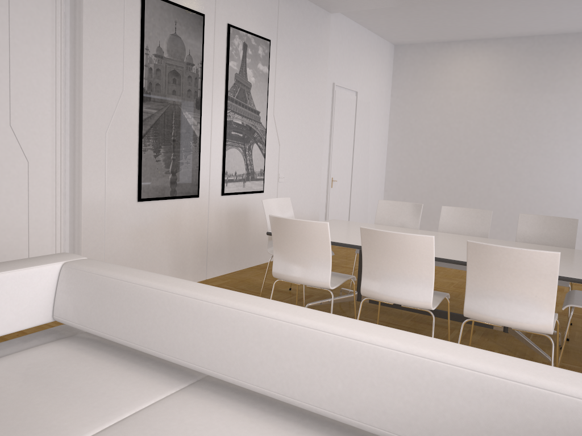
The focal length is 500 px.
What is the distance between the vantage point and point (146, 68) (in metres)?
4.32

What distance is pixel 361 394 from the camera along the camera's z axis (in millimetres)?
1423

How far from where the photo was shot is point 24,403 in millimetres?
1621

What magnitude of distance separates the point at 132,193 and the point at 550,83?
7107 millimetres

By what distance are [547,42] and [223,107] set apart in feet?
19.6

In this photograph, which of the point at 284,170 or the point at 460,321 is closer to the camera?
the point at 460,321

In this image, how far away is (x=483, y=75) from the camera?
8.78 metres

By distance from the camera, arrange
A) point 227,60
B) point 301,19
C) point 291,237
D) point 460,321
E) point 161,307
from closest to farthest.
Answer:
point 161,307 → point 291,237 → point 460,321 → point 227,60 → point 301,19

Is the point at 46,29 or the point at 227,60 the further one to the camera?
the point at 227,60

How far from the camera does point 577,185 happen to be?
8150 millimetres

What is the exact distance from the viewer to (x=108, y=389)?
5.72 feet

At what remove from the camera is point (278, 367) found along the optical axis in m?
1.57

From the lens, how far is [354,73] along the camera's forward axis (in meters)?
8.21

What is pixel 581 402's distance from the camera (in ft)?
3.82

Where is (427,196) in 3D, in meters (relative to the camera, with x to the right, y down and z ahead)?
(2.56, -0.21, 9.44)

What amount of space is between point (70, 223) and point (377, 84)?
647 cm

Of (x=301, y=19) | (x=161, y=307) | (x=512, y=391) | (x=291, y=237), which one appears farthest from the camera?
(x=301, y=19)

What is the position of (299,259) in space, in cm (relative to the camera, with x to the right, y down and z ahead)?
(6, 36, 352)

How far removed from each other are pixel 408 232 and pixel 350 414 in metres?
3.17

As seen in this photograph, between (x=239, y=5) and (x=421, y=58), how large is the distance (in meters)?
5.03

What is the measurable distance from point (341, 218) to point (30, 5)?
565cm

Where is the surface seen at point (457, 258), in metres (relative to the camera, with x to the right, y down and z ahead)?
(1.11, 0.34, 3.38)
